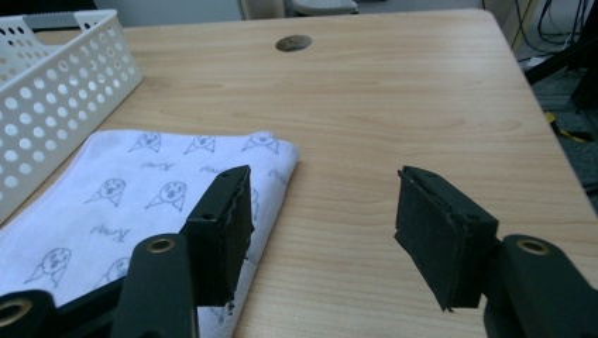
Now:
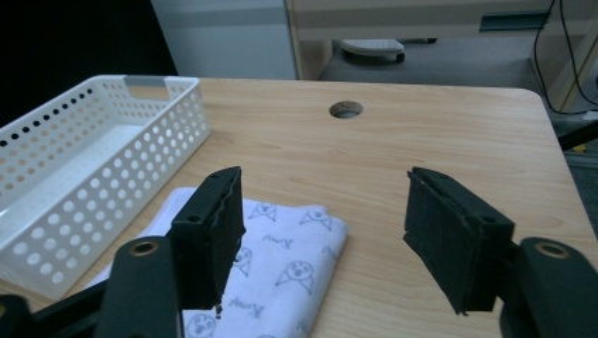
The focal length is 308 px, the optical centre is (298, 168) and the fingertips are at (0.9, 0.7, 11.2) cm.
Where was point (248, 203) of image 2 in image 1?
[184, 139]
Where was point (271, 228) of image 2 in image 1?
[210, 159]
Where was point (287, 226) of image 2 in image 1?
[227, 154]
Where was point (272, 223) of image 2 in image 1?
[211, 154]
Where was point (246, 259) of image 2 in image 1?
[179, 194]
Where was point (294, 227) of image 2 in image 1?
[235, 155]
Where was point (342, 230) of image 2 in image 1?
[290, 152]
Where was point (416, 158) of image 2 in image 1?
[371, 81]
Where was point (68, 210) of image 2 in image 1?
out of view
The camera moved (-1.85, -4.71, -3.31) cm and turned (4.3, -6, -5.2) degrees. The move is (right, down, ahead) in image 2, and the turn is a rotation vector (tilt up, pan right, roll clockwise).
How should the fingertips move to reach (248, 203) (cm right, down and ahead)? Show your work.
Same point in image 1: (184, 139)
Lens distortion: small
Corrected for the turn = (184, 139) rotated by (-4.3, 6, 5.2) degrees = (222, 154)
Parallax in y = 154 - 203 = -49 px
Pixels from centre = 154 - 168 = -14 px
Depth = (focal length * move down - pixels from centre * move ahead) / parallax = (308 * (-4.71) - (-14) * (-3.31)) / (-49) = (-1450.68 - 46.34) / (-49) = -1497.02 / (-49) = 30.6 cm
Right of the camera = (x - centre x) * depth / focal length = (248 - 298) * 30.6 / 308 = -5.0 cm
Down from the camera = (y - centre y) * depth / focal length = (203 - 168) * 30.6 / 308 = 3.5 cm
Offset = (right, down, depth) - fingertips = (-5.0, 3.5, 30.6) - (0.9, 0.7, 11.2) = (-5.9, 2.8, 19.4) cm
Between the fingers? no
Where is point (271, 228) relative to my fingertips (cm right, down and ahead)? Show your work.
Same point in image 1: (210, 159)
Lens distortion: small
Corrected for the turn = (210, 159) rotated by (-4.3, 6, 5.2) degrees = (244, 176)
Parallax in y = 176 - 228 = -52 px
Pixels from centre = 176 - 168 = 8 px
Depth = (focal length * move down - pixels from centre * move ahead) / parallax = (308 * (-4.71) - 8 * (-3.31)) / (-52) = (-1450.68 - (-26.48)) / (-52) = -1424.2 / (-52) = 27.4 cm
Right of the camera = (x - centre x) * depth / focal length = (271 - 298) * 27.4 / 308 = -2.4 cm
Down from the camera = (y - centre y) * depth / focal length = (228 - 168) * 27.4 / 308 = 5.3 cm
Offset = (right, down, depth) - fingertips = (-2.4, 5.3, 27.4) - (0.9, 0.7, 11.2) = (-3.3, 4.6, 16.2) cm
Between the fingers? no
